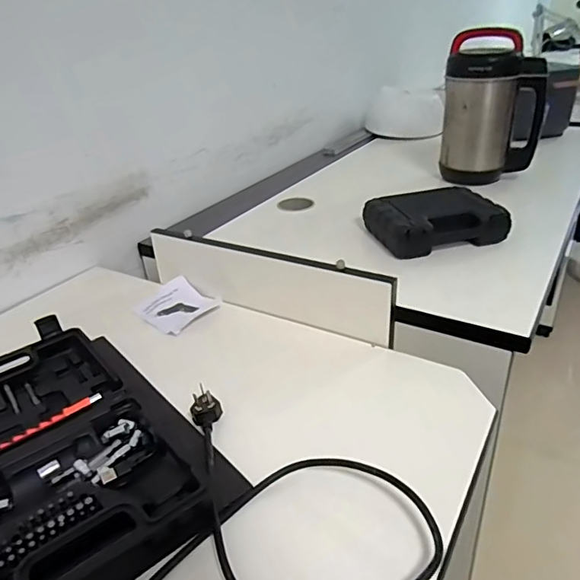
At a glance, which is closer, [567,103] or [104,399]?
[104,399]

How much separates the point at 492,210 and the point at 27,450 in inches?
27.94

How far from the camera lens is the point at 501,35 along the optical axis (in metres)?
0.970

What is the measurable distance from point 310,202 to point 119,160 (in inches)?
14.91

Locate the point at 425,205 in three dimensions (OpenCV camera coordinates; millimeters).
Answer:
(225, -141, 831)

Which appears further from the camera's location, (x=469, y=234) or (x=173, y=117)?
(x=173, y=117)

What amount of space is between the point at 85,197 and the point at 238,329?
368mm

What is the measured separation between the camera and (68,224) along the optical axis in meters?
0.798

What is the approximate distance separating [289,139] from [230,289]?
0.630m

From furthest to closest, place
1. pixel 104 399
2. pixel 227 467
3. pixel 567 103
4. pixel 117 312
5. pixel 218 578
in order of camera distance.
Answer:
pixel 567 103, pixel 117 312, pixel 104 399, pixel 227 467, pixel 218 578

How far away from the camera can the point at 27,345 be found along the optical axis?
1.934 feet

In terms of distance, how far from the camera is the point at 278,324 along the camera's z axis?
26.49 inches

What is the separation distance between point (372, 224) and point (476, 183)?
1.097ft

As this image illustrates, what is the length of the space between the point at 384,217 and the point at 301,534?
529mm

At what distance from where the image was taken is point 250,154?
1.135m

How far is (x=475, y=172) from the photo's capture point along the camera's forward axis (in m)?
1.033

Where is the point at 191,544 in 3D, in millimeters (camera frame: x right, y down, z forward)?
(-78, 202, 396)

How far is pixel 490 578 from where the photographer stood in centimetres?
104.1

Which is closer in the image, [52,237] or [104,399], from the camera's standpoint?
[104,399]

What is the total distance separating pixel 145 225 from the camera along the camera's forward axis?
0.921m

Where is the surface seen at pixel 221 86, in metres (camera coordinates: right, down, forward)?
(-0.145, -0.433, 1.063)

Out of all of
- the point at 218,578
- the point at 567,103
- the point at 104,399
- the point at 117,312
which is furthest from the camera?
the point at 567,103

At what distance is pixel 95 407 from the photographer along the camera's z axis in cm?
50.0
